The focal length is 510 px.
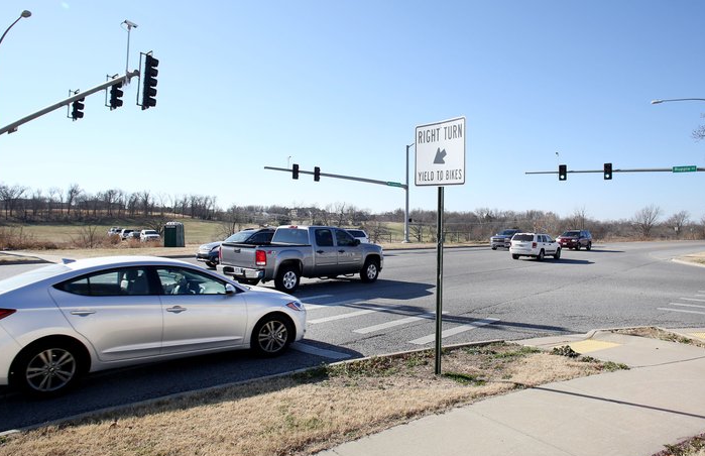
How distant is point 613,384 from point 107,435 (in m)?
4.98

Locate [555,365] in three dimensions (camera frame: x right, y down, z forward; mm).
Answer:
(2505, 1701, 6308)

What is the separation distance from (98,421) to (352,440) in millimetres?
2219

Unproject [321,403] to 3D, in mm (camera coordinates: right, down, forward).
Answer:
(-292, 1643, 4832)

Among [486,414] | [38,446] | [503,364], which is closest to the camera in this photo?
[38,446]

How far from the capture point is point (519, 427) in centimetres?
429

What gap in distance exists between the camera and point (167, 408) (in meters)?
4.75

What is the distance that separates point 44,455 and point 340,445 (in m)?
2.13

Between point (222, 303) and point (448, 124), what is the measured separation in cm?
362

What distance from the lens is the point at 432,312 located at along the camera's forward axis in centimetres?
1098

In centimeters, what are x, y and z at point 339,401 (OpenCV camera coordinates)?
(-12, 165, 490)

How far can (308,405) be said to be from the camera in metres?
4.76

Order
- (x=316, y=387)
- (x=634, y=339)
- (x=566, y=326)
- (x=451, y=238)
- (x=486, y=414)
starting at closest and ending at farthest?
(x=486, y=414)
(x=316, y=387)
(x=634, y=339)
(x=566, y=326)
(x=451, y=238)

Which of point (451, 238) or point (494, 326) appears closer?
point (494, 326)

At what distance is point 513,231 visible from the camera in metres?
46.8

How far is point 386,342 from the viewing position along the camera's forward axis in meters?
8.11

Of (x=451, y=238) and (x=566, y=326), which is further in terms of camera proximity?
(x=451, y=238)

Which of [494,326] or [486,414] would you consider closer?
[486,414]

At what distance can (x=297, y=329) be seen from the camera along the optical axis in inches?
292

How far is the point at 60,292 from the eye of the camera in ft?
18.2

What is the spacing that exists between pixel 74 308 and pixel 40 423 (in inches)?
50.6

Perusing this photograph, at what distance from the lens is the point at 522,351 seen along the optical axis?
726 cm

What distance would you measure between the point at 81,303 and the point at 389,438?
366 cm
